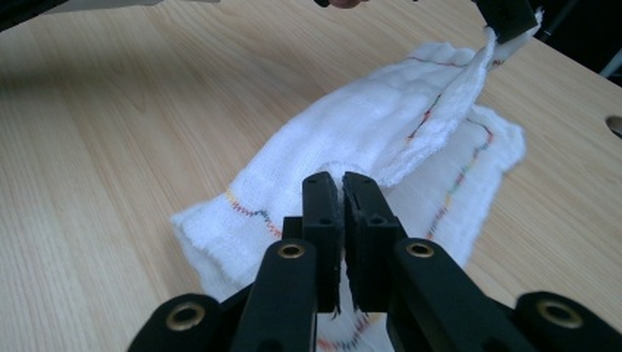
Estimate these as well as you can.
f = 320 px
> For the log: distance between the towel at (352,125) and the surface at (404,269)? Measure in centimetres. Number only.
14.8
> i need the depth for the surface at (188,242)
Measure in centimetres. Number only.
17.3
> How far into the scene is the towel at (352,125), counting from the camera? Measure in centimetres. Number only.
20.2
